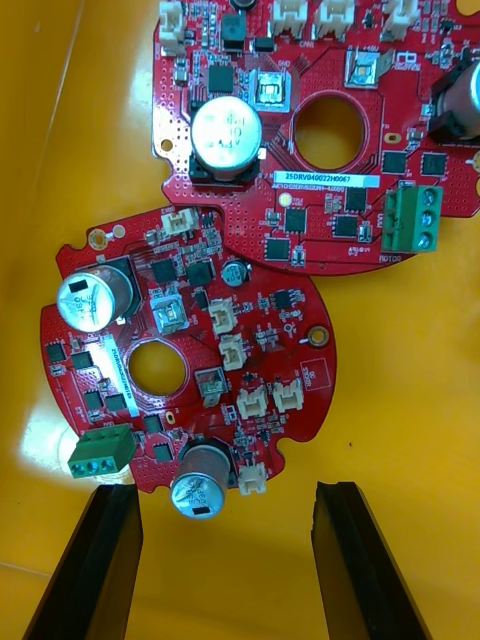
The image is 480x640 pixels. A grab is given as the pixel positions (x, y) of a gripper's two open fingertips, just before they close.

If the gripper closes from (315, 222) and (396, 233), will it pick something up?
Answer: No

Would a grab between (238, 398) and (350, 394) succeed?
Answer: No

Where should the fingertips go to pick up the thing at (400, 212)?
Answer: [[344, 222], [459, 226]]

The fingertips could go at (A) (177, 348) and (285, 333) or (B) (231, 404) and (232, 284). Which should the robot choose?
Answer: A

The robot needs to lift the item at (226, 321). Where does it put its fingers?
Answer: [[181, 342], [277, 321]]

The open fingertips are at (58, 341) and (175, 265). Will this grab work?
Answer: Yes

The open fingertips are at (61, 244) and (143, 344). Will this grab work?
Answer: Yes

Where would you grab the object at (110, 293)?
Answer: [[71, 232], [136, 350]]

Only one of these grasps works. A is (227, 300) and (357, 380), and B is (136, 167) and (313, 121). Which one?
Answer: B

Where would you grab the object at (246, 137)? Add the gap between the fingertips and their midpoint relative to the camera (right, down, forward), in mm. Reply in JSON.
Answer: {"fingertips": [[150, 143], [302, 155]], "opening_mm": 38, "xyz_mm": [-1, -40, 97]}

